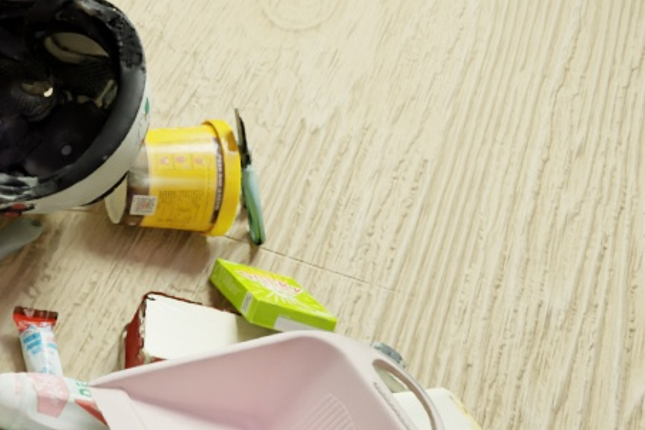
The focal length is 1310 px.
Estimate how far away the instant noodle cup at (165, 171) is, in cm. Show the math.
Opposite edges: (105, 199), (241, 199)
True span across the view: about 13.7 cm
Span in the image = 241 - 105 = 136 px
Distance = focal length * true span / span in the image = 1310 * 13.7 / 136 = 132.0 cm
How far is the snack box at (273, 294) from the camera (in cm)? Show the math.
Opposite edges: (210, 283), (337, 319)
True span across the view: about 12.9 cm
Span in the image = sqrt((337 - 210)^2 + (319 - 283)^2) = 132 px
Distance = focal length * true span / span in the image = 1310 * 12.9 / 132 = 128.0 cm
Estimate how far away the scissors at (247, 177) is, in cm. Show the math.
Opposite edges: (238, 112), (257, 246)
True span across the view: about 13.8 cm
Span in the image = sqrt((257 - 238)^2 + (246 - 112)^2) = 135 px
Distance = focal length * true span / span in the image = 1310 * 13.8 / 135 = 133.9 cm
